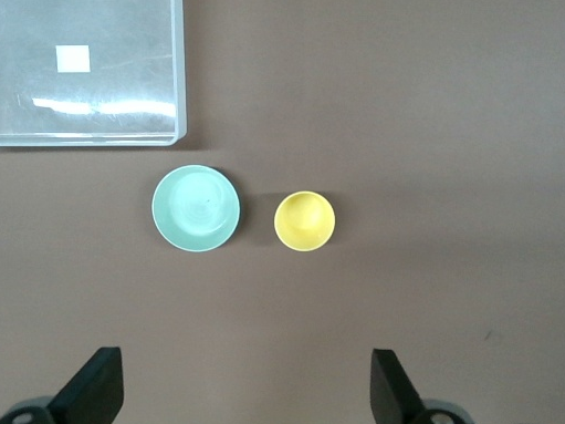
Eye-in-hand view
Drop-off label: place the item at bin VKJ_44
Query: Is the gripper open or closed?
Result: Open
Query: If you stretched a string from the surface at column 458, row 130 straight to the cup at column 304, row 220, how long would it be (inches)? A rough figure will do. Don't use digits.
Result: ten inches
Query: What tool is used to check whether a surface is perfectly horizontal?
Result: A spirit level
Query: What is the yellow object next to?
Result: The yellow object is next to a larger mint green bowl.
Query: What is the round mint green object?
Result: A bowl
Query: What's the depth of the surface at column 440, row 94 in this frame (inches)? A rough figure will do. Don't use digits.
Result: twenty-four inches
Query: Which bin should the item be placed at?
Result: Bin VKJ_44
